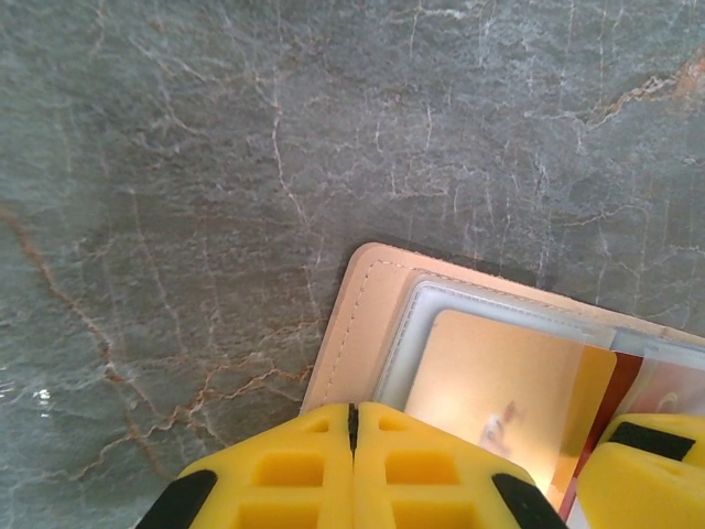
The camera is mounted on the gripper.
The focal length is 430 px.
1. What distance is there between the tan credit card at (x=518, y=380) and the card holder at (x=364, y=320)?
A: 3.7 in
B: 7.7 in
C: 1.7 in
C
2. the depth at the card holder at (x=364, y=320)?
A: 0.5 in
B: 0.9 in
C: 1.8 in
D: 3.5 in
D
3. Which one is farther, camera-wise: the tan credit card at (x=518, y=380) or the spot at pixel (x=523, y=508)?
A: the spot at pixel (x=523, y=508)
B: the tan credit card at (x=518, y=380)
B
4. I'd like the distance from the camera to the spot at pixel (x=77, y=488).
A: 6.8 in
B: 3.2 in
B
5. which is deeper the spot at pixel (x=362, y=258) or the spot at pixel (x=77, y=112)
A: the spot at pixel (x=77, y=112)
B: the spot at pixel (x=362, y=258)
B
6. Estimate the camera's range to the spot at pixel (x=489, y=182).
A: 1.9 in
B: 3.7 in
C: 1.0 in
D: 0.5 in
B
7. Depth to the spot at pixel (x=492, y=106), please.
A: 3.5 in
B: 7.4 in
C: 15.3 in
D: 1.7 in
A
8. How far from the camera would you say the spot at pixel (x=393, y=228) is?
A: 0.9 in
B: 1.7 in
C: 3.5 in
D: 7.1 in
C
